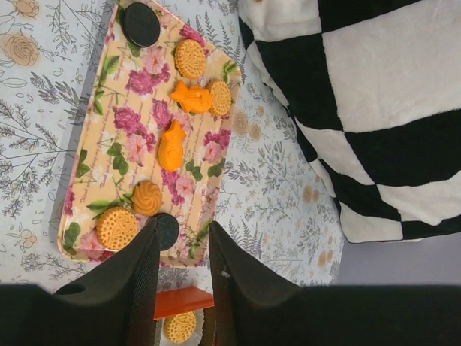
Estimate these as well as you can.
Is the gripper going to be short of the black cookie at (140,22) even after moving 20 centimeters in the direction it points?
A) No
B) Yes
B
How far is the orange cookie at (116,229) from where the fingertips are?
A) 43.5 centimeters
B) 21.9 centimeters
B
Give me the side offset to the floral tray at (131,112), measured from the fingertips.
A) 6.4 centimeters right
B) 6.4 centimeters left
B
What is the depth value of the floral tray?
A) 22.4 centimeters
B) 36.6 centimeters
B
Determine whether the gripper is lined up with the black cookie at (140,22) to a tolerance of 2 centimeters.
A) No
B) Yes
A
